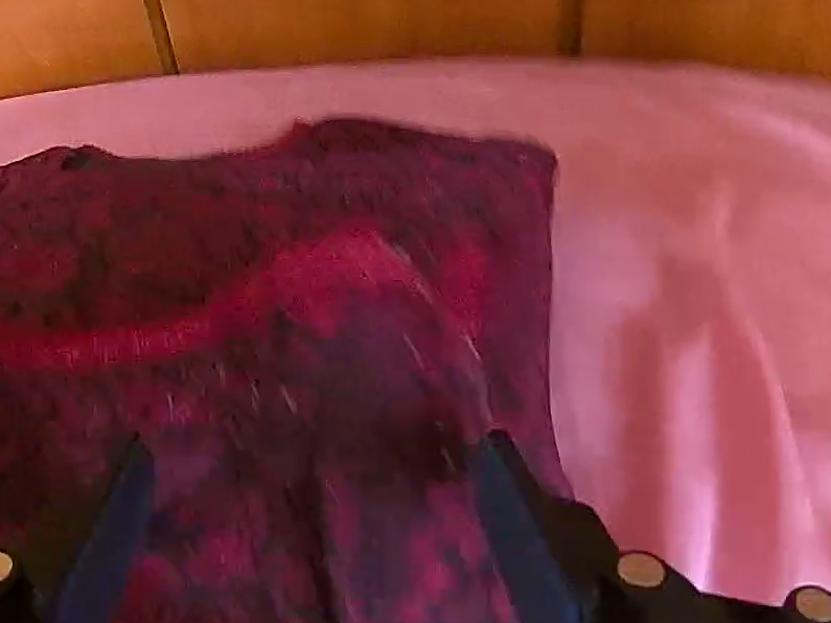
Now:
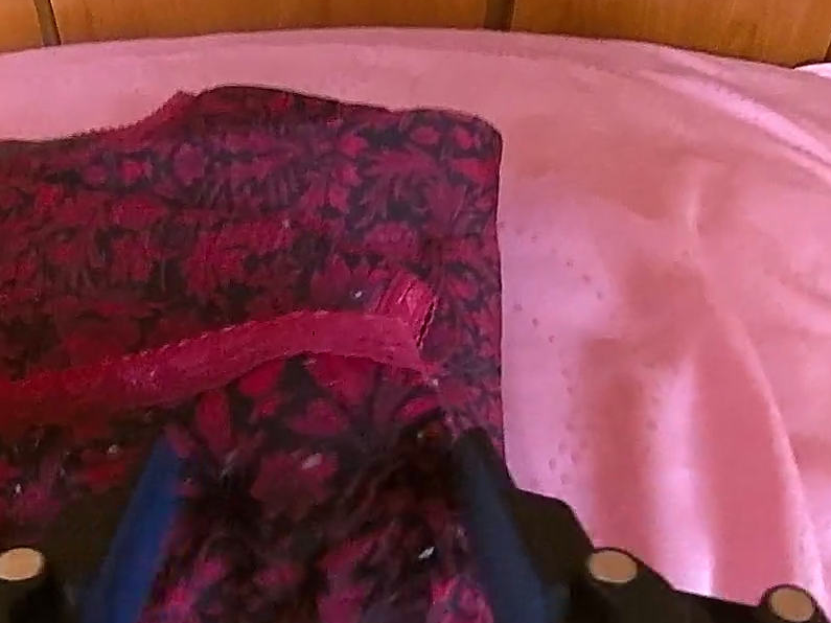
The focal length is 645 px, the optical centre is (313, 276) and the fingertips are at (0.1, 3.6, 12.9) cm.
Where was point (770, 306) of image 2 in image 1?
[785, 298]
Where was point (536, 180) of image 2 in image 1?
[587, 192]
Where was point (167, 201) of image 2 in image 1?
[295, 205]
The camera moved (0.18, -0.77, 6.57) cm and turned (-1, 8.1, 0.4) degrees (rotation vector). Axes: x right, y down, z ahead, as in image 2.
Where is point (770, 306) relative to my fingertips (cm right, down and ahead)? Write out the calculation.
Match in image 1: (785, 298)
Lens distortion: too large to triangulate
Depth ≈ 21.8 cm
Right of the camera ≈ 19.0 cm
Down from the camera ≈ 1.3 cm
From the fingertips = (right, down, depth) - fingertips = (19.0, 1.3, 21.8) - (0.1, 3.6, 12.9) = (18.9, -2.3, 8.9) cm
Is that point where the fingertips would close? no
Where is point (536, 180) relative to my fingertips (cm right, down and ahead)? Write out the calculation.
Match in image 1: (587, 192)
Lens distortion: too large to triangulate
Depth ≈ 28.5 cm
Right of the camera ≈ 10.4 cm
Down from the camera ≈ -4.5 cm
From the fingertips = (right, down, depth) - fingertips = (10.4, -4.5, 28.5) - (0.1, 3.6, 12.9) = (10.3, -8.1, 15.6) cm
Is that point where the fingertips would close? no
